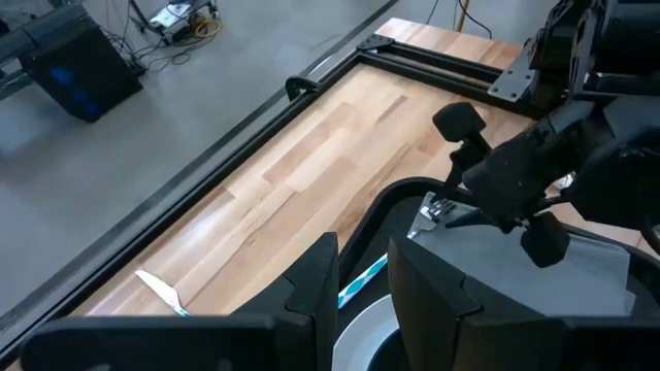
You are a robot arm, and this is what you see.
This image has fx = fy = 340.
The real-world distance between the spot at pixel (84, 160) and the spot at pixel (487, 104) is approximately 241.5 centimeters.
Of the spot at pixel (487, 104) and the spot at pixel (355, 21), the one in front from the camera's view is the spot at pixel (487, 104).
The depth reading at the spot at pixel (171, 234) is 53.3 centimeters.
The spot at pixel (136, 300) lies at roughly 47.3 centimeters from the camera.
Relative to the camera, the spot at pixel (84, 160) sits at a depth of 211.4 centimeters.
